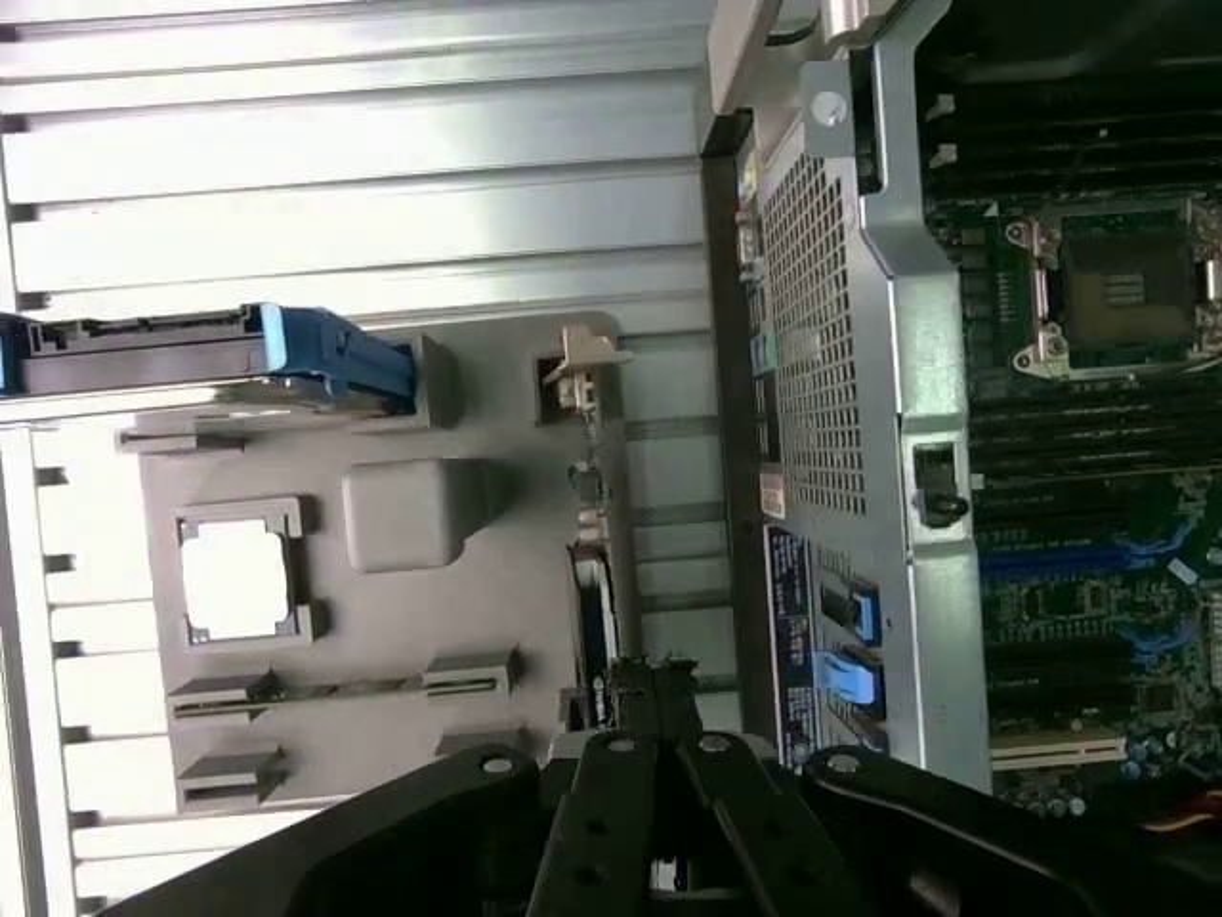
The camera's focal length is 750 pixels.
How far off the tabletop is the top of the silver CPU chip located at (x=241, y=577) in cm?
Its top is 2.3 cm up.
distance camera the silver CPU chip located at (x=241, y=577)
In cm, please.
32.3 cm, roughly.
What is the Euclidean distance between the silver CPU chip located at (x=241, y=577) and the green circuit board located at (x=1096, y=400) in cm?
About 38.0 cm.
